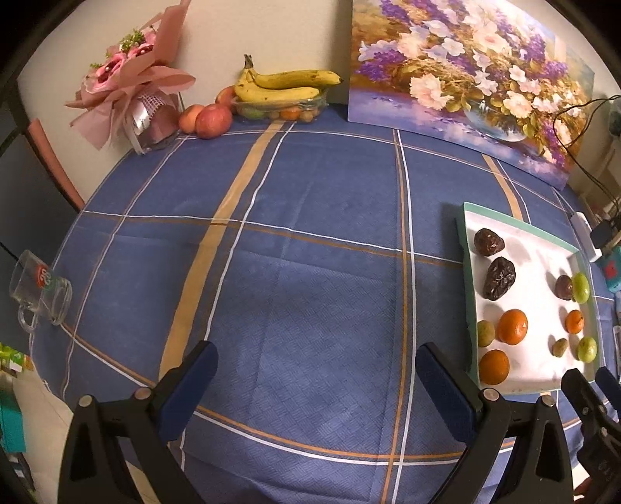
Operator: Farther one, the point at (393, 337) or the point at (288, 84)?
Robot: the point at (288, 84)
Operator: Camera-to-point at (259, 329) range, in meters?
Robot: approximately 0.216 metres
Operator: Depth to the point at (270, 445), please. (Unit: meters)
Robot: approximately 0.163 metres
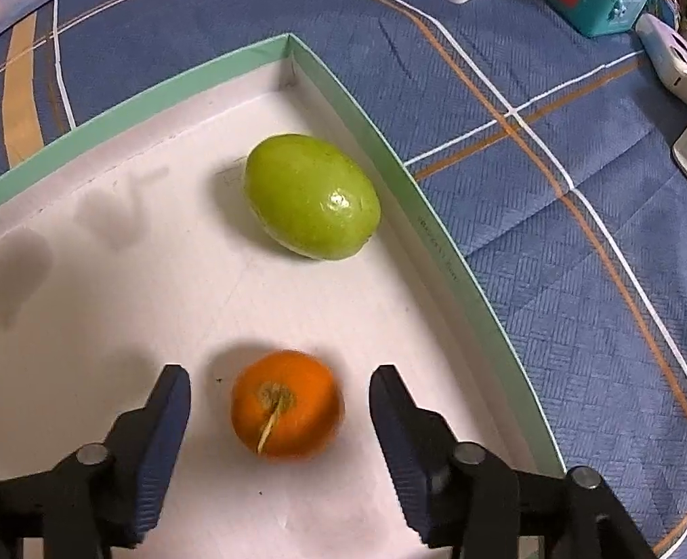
Operator: Farther one, the point at (281, 117) or the point at (329, 160)?
Robot: the point at (281, 117)
Operator: Camera-to-point at (111, 85) range, in meters?
Robot: approximately 0.186 metres
Operator: Depth to the point at (59, 147), please. (Unit: meters)
Robot: approximately 0.147 metres
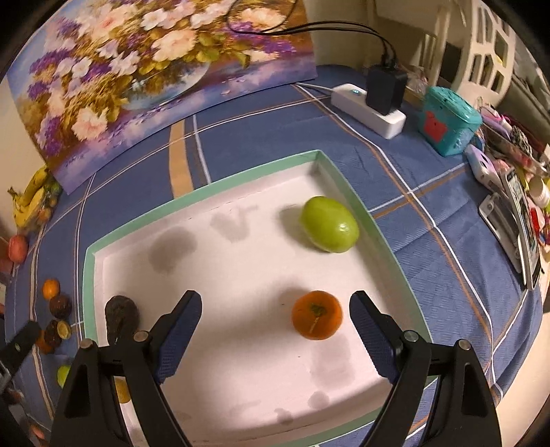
Operator: Farther one, the point at (393, 211) or the point at (368, 217)?
Robot: the point at (393, 211)
Operator: Camera-to-point at (274, 405) range, in meters?
Robot: approximately 0.126 metres
Operator: Depth to the point at (429, 250), please. (Unit: meters)
Robot: approximately 0.166 metres
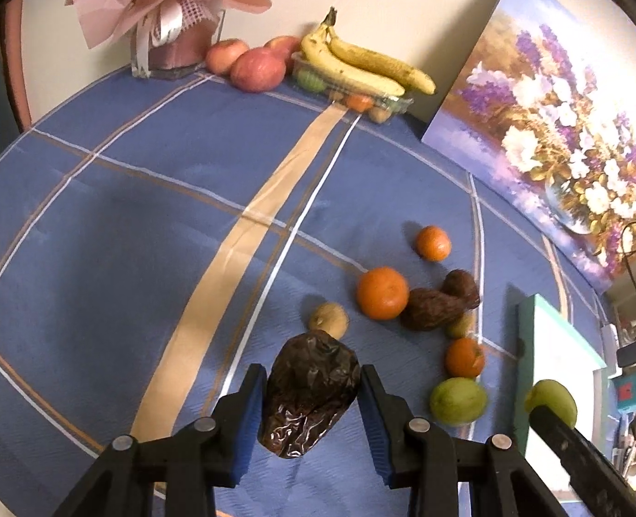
Operator: Farther one, the point at (245, 512) or the point at (268, 70)?
Robot: the point at (268, 70)
Operator: Camera-to-point at (152, 474) range, in meters?
Robot: approximately 0.049 metres
Operator: Depth to the point at (361, 140), please. (Unit: meters)
Robot: approximately 0.342 metres
